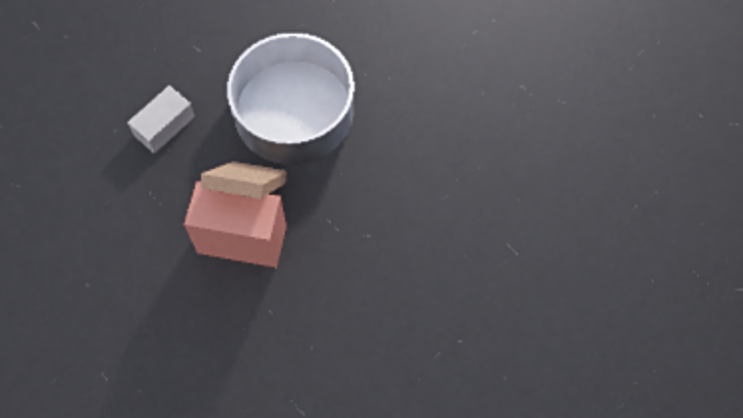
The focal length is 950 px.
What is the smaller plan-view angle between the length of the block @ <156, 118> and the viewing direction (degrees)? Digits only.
40
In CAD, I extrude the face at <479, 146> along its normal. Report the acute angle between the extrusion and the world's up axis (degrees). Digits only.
0
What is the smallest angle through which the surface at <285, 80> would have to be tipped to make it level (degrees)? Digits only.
0
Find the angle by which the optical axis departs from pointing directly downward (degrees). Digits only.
22
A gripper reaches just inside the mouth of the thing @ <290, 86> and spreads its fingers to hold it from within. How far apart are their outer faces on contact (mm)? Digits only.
123
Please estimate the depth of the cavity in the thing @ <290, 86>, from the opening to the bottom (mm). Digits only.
51
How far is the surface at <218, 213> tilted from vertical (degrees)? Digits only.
90
